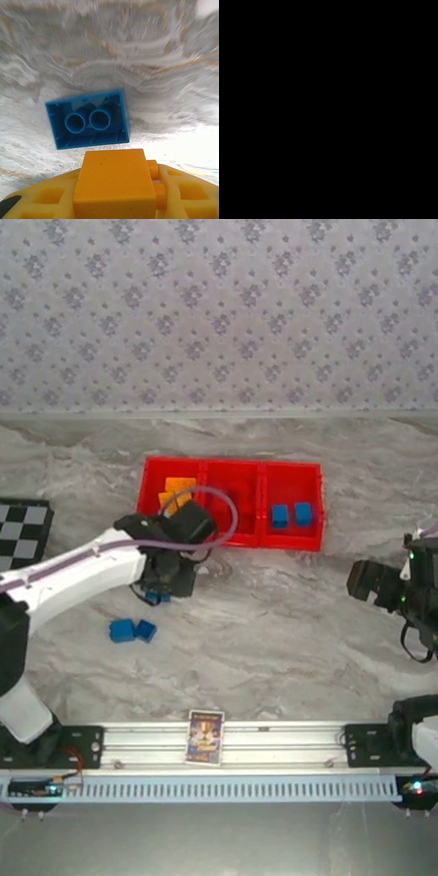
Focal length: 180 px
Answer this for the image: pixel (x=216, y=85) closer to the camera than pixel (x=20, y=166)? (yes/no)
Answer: Yes
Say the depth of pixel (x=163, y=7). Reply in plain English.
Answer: It's 107mm away.
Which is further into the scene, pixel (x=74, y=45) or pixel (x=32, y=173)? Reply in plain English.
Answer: Pixel (x=32, y=173) is the more distant one.
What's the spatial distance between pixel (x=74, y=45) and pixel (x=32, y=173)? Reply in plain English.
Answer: Estimated: 112mm.
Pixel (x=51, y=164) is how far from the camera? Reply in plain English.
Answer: I'd estimate 149mm.
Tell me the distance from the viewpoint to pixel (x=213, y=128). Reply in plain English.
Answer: Depth: 119mm.
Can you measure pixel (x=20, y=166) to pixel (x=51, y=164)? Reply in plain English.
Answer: 28mm
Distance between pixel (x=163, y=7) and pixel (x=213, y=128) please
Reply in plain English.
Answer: roughly 86mm
